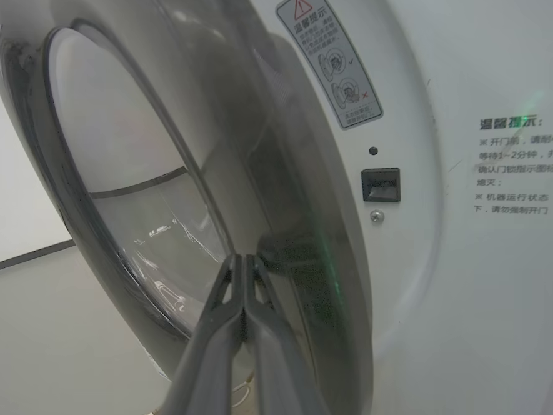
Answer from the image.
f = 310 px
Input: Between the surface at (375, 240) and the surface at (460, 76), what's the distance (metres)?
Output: 0.102 metres
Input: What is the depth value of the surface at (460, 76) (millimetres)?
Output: 130 millimetres
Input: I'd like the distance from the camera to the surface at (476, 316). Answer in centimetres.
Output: 17.1 centimetres
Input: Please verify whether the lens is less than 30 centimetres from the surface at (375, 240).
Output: yes
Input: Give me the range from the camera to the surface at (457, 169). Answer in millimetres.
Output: 146 millimetres
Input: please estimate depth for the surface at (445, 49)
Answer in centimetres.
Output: 12.9 centimetres
